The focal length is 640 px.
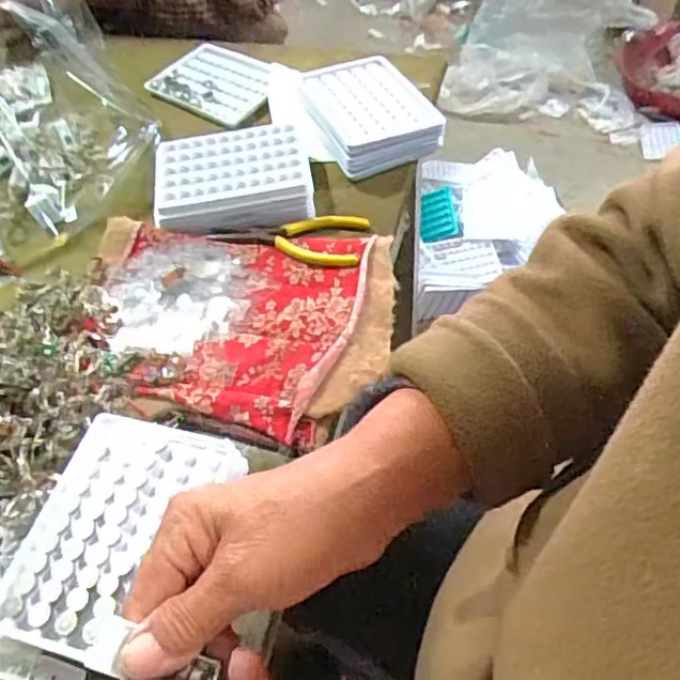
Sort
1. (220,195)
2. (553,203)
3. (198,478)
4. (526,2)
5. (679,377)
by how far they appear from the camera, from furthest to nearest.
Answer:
(526,2), (553,203), (220,195), (198,478), (679,377)

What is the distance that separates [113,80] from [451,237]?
1.853ft

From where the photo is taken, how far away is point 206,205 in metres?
0.507

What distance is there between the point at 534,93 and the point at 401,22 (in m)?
0.645

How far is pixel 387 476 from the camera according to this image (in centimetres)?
26.1

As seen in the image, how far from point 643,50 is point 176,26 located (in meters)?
1.457

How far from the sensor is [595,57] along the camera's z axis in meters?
1.779

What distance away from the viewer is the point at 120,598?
32.9 cm

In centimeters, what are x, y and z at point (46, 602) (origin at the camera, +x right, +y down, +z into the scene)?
(-15.2, 13.6, 33.1)

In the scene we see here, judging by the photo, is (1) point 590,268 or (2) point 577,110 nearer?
(1) point 590,268

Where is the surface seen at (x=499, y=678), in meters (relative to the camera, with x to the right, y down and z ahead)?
(0.057, 0.120, 0.227)

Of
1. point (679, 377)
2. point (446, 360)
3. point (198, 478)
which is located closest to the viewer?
point (679, 377)

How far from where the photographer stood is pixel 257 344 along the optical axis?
44.3 cm

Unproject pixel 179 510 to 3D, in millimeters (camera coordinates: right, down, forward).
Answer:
(-67, 71, 266)

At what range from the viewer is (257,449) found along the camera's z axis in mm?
414

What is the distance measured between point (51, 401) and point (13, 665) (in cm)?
15.1

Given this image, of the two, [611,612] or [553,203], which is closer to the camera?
[611,612]

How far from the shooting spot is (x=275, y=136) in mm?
545

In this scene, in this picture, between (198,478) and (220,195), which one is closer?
(198,478)

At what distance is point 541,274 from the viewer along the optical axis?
312mm

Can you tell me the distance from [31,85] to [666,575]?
702mm

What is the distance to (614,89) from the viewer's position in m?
1.721

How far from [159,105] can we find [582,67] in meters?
1.525
